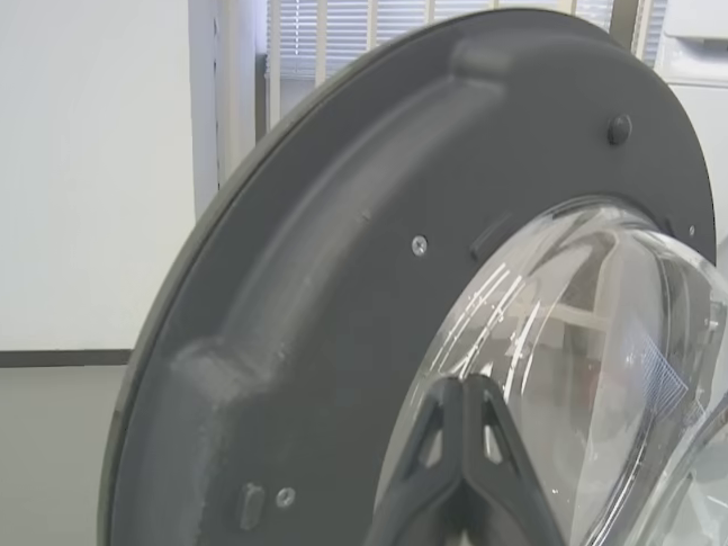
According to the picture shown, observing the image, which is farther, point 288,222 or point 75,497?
point 75,497

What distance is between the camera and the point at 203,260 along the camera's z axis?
0.181 m

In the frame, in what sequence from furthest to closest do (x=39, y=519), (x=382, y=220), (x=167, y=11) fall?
(x=167, y=11) > (x=39, y=519) > (x=382, y=220)

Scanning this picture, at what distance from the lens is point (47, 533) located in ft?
2.982

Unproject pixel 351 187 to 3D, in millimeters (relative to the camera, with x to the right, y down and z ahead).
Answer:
(-3, -27, 176)

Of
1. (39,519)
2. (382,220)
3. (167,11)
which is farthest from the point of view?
(167,11)

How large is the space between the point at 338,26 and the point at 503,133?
1394mm

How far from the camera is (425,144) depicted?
0.178 metres

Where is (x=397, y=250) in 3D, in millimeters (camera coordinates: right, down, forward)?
(11, -7, 179)

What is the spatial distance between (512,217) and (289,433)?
10.8cm

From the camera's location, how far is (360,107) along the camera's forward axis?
0.178 meters

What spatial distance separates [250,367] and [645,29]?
1.105 m

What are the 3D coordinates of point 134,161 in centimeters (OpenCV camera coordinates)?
(-49.6, -24.4, 133.1)

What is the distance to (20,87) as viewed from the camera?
4.210 ft

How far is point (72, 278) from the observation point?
139.6cm

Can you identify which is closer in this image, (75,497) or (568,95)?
(568,95)

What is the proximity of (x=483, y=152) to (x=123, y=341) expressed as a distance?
139.0 cm

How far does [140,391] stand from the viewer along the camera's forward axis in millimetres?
183

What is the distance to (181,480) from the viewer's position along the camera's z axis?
0.593 feet

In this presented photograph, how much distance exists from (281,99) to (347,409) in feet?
4.884

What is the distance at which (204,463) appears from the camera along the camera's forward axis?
177mm

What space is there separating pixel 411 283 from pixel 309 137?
5.5 centimetres

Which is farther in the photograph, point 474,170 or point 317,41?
point 317,41
